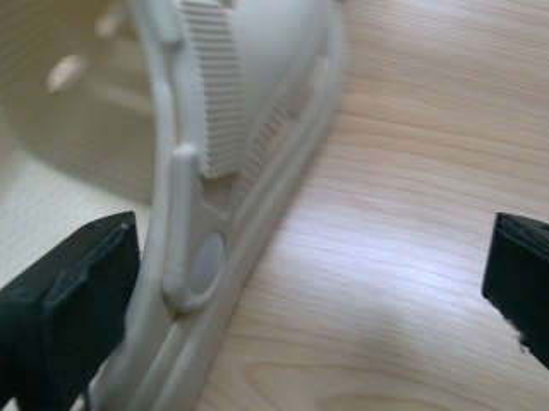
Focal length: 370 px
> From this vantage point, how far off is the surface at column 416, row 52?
roughly 18.6cm
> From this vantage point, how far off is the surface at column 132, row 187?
roughly 15.6cm
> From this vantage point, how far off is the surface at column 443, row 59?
roughly 18.3cm
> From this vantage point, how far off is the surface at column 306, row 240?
roughly 15.1cm
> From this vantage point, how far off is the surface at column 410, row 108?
roughly 17.3cm
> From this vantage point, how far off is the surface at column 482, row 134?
roughly 16.5cm
